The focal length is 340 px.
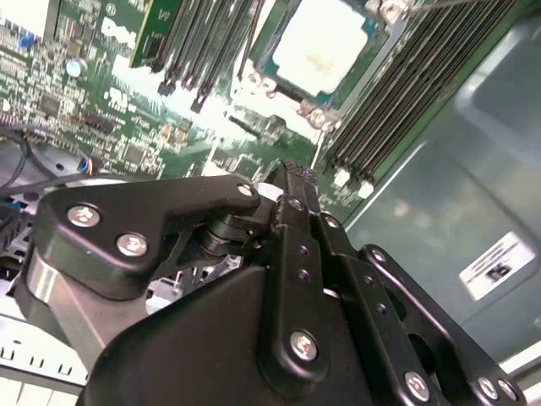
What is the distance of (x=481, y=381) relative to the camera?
0.268 ft

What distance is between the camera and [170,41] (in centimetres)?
18.9

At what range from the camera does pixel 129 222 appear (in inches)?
2.90

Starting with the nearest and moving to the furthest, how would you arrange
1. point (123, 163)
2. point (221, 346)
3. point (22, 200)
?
point (221, 346), point (123, 163), point (22, 200)

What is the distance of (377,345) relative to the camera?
0.073 meters

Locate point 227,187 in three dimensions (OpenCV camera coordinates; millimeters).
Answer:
(-13, -5, 109)

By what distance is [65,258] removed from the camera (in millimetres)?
64

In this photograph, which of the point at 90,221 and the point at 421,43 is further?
the point at 421,43

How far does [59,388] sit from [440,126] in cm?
32.7

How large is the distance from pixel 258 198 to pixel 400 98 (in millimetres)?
143

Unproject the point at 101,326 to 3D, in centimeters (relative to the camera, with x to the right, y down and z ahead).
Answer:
(-3.1, 2.3, 6.1)

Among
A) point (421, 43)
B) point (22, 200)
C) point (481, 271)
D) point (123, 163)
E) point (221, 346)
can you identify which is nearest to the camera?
point (221, 346)

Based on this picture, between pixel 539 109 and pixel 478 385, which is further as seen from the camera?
pixel 539 109

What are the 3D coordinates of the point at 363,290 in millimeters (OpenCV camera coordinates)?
(25, 24, 89)

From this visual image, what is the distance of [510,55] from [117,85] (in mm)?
233

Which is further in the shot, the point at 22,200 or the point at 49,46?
the point at 22,200

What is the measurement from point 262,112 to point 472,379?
17.7cm

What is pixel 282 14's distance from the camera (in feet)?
0.603

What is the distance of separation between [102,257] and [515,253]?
0.154 meters

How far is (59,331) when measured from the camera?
0.073 metres

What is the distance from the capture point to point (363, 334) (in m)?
0.078

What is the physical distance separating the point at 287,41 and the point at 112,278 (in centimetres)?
16.6

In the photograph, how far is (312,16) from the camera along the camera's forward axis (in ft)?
0.589
